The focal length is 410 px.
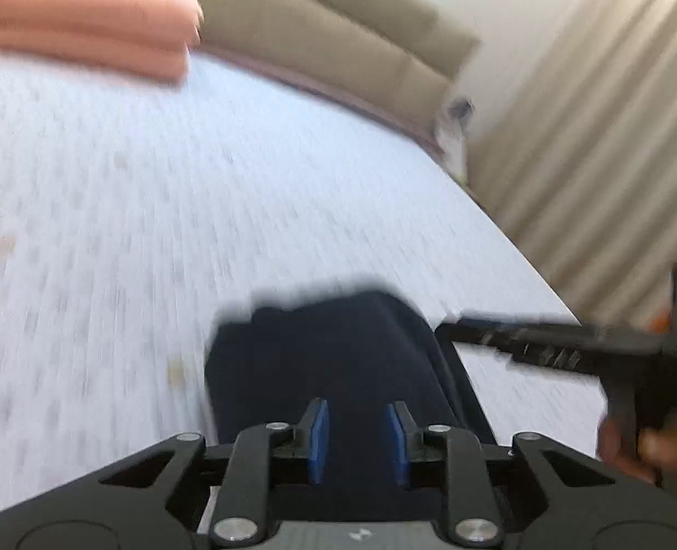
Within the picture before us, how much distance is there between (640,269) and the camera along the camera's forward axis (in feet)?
4.048

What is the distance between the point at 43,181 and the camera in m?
0.377

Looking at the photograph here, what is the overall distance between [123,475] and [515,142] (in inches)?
79.58

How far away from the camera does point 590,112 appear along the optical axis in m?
1.415

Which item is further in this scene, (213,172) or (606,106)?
(606,106)

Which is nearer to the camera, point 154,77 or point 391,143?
point 154,77

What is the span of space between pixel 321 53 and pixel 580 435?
1399mm

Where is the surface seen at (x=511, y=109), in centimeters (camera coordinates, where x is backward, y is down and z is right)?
(-178.3, -82.8, 83.2)

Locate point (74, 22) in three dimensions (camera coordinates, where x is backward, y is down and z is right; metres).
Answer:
(-0.607, -0.538, -0.555)

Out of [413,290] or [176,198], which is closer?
[176,198]

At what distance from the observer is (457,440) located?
9.0 cm

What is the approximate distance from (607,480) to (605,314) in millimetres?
1616

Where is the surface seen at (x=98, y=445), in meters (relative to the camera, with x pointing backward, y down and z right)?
(-0.222, 0.108, -0.160)

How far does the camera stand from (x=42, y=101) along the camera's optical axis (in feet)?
1.655

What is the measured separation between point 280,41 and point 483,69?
0.997m

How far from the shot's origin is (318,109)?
125.2 cm

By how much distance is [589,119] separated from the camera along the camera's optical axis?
1420 millimetres

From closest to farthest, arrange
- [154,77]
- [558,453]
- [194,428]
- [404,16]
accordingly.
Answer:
1. [558,453]
2. [194,428]
3. [154,77]
4. [404,16]

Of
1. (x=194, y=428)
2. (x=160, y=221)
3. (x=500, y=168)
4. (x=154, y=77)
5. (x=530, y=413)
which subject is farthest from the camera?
(x=500, y=168)

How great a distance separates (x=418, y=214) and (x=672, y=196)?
107.4 cm

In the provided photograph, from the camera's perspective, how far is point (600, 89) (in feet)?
4.477

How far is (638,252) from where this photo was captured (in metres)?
1.247

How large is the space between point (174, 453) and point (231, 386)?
164mm
